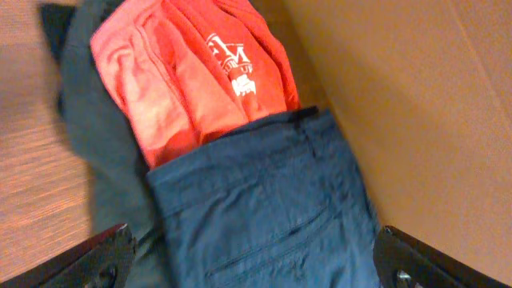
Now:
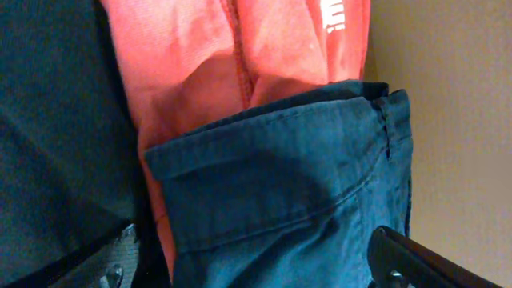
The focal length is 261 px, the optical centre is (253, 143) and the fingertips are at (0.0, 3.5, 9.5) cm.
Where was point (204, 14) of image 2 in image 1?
[171, 109]
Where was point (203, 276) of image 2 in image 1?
[179, 225]
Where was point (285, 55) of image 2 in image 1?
[215, 116]
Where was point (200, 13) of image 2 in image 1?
[169, 109]
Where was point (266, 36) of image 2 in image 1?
[202, 110]
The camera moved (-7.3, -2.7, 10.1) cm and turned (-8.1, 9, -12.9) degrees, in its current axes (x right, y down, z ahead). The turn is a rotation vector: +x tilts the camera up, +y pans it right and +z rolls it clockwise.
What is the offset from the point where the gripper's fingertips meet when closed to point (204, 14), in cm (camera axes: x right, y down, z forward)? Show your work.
In image 1: (171, 109)
Lens distortion: small
With the camera's turn undone = (171, 109) rotated by (8.1, -9, 12.9) degrees = (135, 43)
Disparity in x = 135 − 204 = -69 px
Pixels from centre = 135 − 253 = -118 px
Depth = (focal length × move right − pixels from centre × move ahead) / disparity = (261 × (-7.3) − (-118) × 10.1) / (-69) = (-1905.3 − (-1191.8)) / (-69) = -713.5 / (-69) = 10.3 cm
Right of the camera = (x − centre x) × depth / focal length = (204 − 253) × 10.3 / 261 = -1.9 cm
Down from the camera = (y − centre y) × depth / focal length = (14 − 143) × 10.3 / 261 = -5.1 cm
From the fingertips = (right, down, depth) − fingertips = (-1.9, -5.1, 10.3) − (0.0, 3.5, 9.5) = (-1.9, -8.6, 0.8) cm
Between the fingers? no
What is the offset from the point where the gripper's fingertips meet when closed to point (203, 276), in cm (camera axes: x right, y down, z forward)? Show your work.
In image 1: (179, 225)
Lens distortion: small
With the camera's turn undone = (179, 225) rotated by (8.1, -9, 12.9) degrees = (122, 166)
Disparity in y = 166 − 276 = -110 px
Pixels from centre = 166 − 143 = 23 px
Depth = (focal length × move down − pixels from centre × move ahead) / disparity = (261 × (-2.7) − 23 × 10.1) / (-110) = (-704.7 − 232.3) / (-110) = -937 / (-110) = 8.5 cm
Right of the camera = (x − centre x) × depth / focal length = (203 − 253) × 8.5 / 261 = -1.6 cm
Down from the camera = (y − centre y) × depth / focal length = (276 − 143) × 8.5 / 261 = 4.3 cm
From the fingertips = (right, down, depth) − fingertips = (-1.6, 4.3, 8.5) − (0.0, 3.5, 9.5) = (-1.6, 0.8, -1.0) cm
Between the fingers? yes
